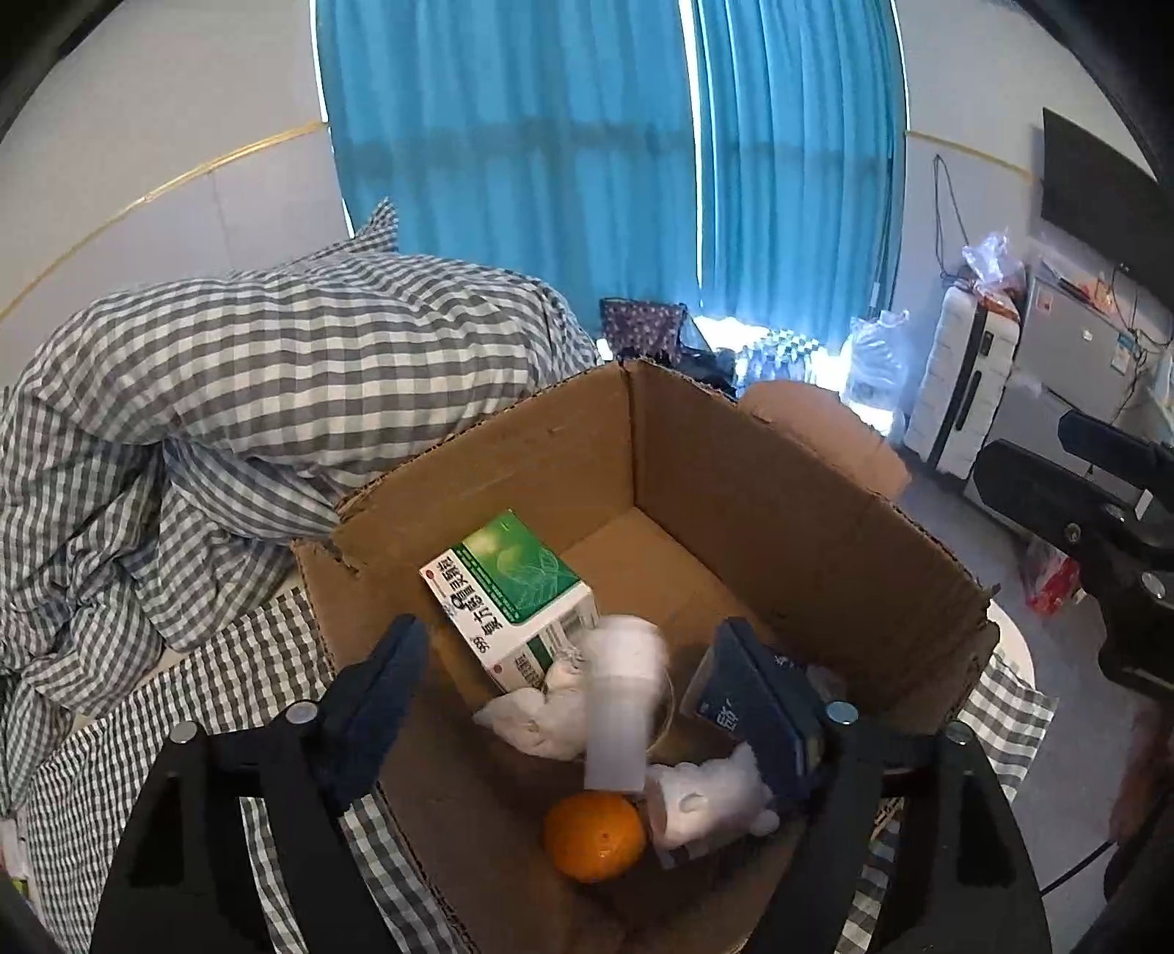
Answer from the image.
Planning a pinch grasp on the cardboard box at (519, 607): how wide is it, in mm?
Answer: 74 millimeters, roughly.
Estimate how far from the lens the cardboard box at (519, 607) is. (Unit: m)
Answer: Roughly 0.254 meters from the viewpoint.
